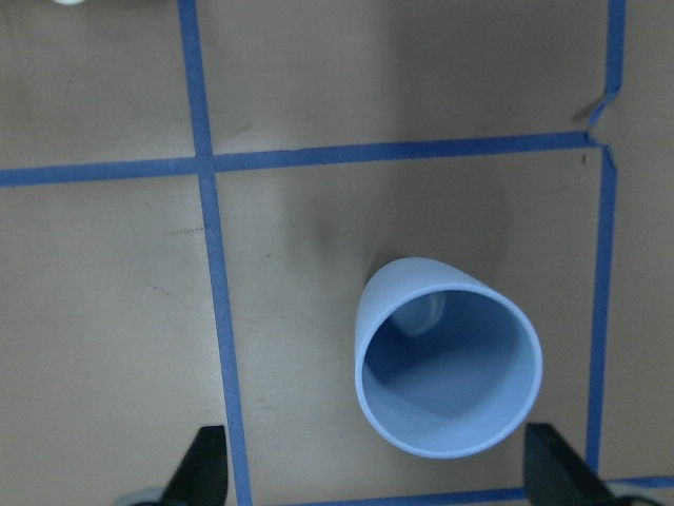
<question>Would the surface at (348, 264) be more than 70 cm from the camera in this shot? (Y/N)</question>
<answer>N</answer>
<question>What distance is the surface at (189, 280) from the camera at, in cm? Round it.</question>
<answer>Approx. 29 cm</answer>
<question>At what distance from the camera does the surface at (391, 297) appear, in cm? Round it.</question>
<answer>Approx. 21 cm</answer>
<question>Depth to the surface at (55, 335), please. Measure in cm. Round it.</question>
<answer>Approx. 29 cm</answer>
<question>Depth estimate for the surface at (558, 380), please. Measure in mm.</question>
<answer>Approx. 312 mm</answer>
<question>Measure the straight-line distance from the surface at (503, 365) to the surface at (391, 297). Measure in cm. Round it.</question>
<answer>Approx. 7 cm</answer>
